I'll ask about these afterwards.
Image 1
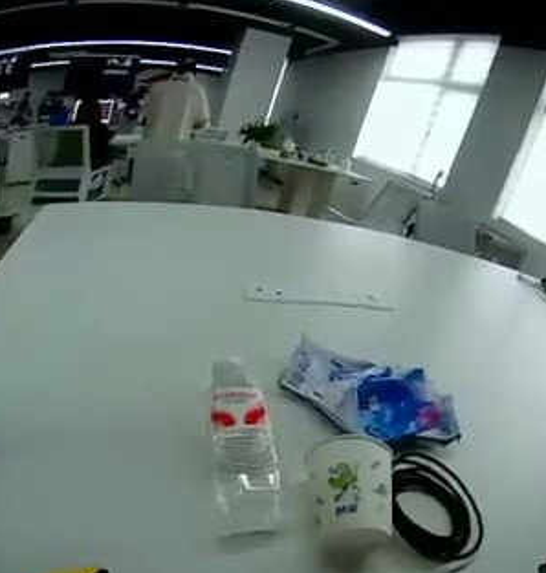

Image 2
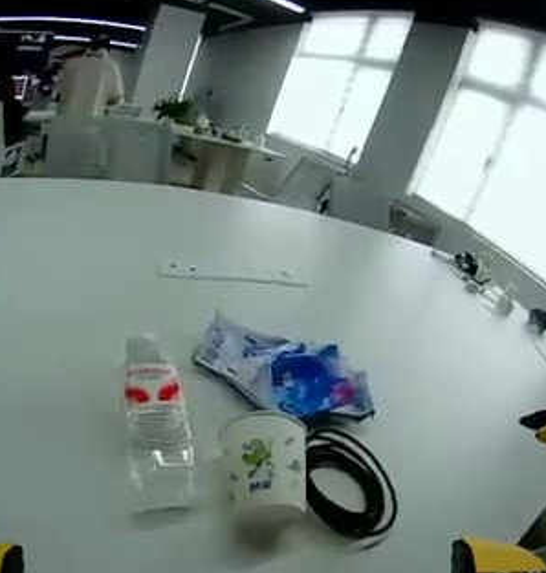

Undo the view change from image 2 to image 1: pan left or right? right
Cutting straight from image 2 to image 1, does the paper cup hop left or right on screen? right
